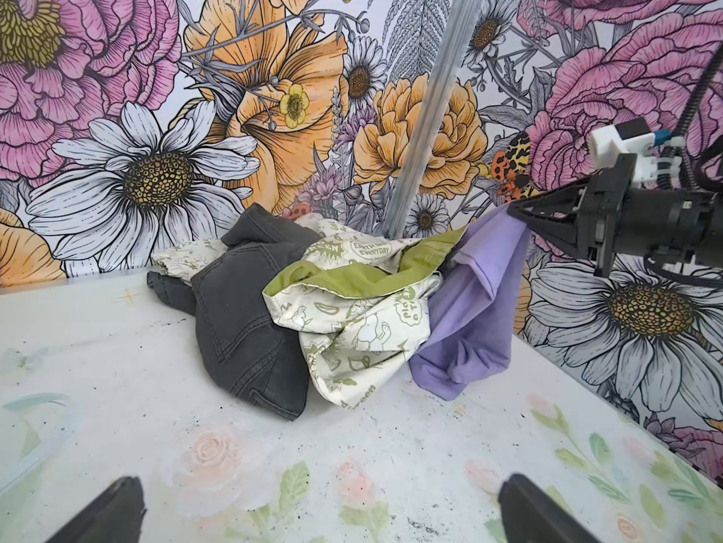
1. If the gripper wants to line up with the cream printed cloth seen at 357,324, which way should it move laterally?
Right
2. which direction should the gripper slide sideways so it gets farther from the dark grey garment seen at 243,324?
Right
